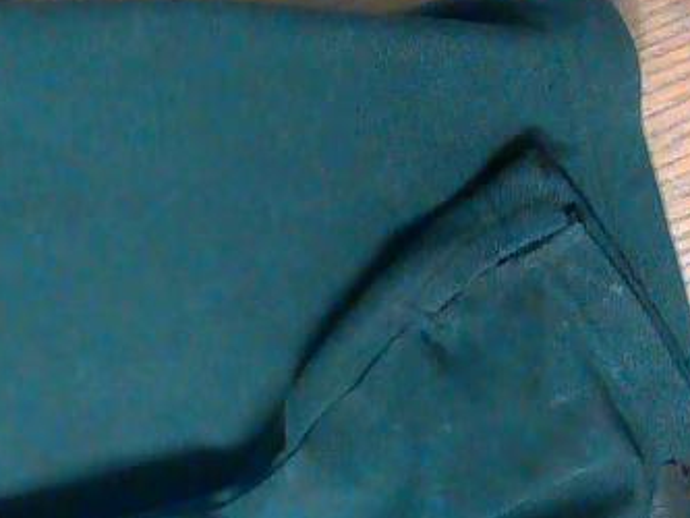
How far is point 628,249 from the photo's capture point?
20.4 cm

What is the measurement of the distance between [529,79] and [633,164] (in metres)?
0.039

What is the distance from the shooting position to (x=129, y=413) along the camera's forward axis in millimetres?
252

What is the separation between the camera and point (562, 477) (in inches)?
8.93

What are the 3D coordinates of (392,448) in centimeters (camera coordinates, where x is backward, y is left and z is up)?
(-23.0, -1.6, -6.5)

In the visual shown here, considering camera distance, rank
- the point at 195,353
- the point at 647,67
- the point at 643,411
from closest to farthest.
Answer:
the point at 647,67, the point at 643,411, the point at 195,353

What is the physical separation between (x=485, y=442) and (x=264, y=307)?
0.287 feet

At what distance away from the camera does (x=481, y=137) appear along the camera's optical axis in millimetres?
202

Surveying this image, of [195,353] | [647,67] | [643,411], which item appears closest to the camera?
[647,67]

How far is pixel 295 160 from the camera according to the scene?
0.700 ft

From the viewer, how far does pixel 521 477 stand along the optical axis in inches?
8.96

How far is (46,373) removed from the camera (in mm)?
253

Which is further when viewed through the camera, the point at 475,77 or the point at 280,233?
the point at 280,233

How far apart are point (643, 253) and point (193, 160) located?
0.467ft

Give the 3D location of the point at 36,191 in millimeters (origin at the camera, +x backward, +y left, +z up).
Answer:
(-232, 109, 24)

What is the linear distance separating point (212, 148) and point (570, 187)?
0.111 metres

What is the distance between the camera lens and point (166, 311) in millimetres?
237

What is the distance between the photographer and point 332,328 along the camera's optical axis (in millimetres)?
227

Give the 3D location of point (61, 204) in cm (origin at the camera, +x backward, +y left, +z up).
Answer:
(-23.1, 10.0, 1.9)

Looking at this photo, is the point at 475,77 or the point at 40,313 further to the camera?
the point at 40,313

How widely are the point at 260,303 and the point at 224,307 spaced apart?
13mm

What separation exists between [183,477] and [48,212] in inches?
4.41

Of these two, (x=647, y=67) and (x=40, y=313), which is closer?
(x=647, y=67)
